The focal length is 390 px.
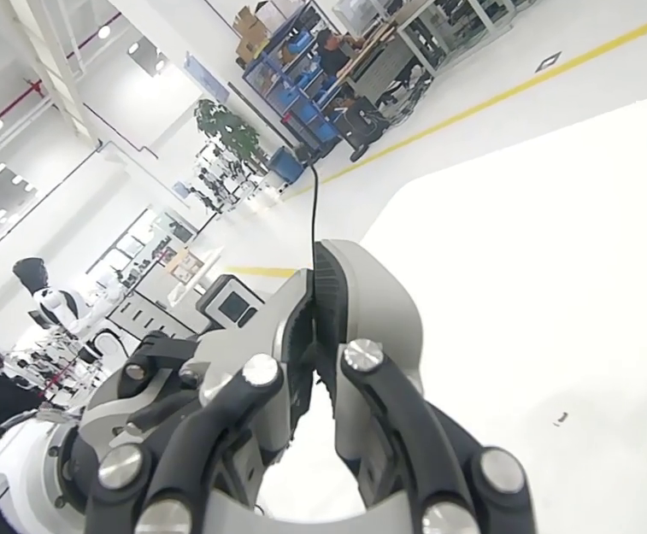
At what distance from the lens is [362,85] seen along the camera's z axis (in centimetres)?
395.4

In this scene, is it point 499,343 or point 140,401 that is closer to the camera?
point 140,401

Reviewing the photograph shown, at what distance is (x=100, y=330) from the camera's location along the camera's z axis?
269.0 cm

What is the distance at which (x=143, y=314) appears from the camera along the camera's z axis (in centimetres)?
339.5

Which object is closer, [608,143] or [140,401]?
[140,401]

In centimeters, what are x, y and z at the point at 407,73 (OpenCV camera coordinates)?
(88.9, -206.3, 405.5)

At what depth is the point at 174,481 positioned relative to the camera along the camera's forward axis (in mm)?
63

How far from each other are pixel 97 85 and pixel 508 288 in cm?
748.3

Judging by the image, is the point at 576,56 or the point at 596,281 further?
the point at 576,56

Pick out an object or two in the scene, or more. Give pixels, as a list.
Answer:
- zip tie (315, 208)

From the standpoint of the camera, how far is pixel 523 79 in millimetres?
2367

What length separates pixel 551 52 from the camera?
2338mm

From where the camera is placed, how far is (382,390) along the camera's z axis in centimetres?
7.9

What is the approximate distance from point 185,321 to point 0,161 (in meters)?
4.96

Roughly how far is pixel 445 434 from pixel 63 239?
7.35 m

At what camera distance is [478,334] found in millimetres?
377

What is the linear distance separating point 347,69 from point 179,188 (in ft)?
11.74

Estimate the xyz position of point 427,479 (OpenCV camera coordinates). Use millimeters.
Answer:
(17, 35, 64)
